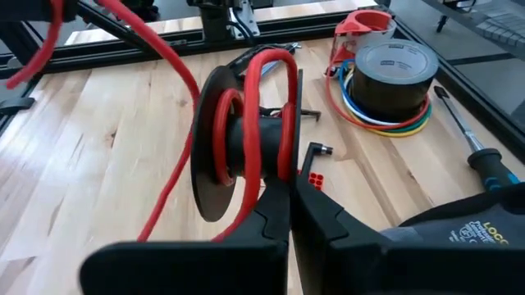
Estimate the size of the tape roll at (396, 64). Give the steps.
True span ≈ 12.3 cm
Opposite edges: (387, 121), (400, 40)
Apparent span = √((400 - 387)² + (121 - 40)²) = 82 px
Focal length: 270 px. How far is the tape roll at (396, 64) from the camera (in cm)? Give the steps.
Distance = focal length · true span / apparent span = 270 · 12.3 / 82 = 40.5 cm
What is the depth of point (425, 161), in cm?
34.3
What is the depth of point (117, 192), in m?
0.34
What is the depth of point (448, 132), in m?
0.37
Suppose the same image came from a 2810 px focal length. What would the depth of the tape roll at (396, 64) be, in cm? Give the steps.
Distance = focal length · true span / apparent span = 2810 · 12.3 / 82 = 421.5 cm
